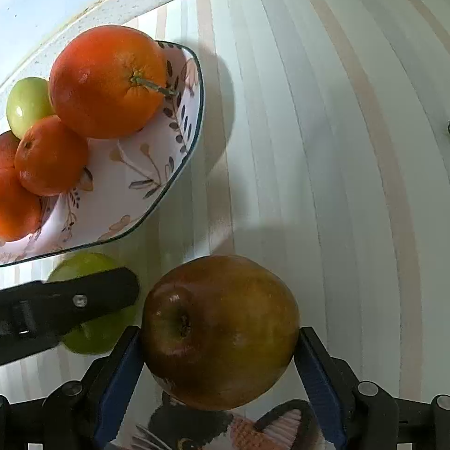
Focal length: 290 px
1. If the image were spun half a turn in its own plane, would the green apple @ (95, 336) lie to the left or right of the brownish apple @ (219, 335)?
Right.
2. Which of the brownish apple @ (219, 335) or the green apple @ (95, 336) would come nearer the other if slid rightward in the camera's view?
The green apple.
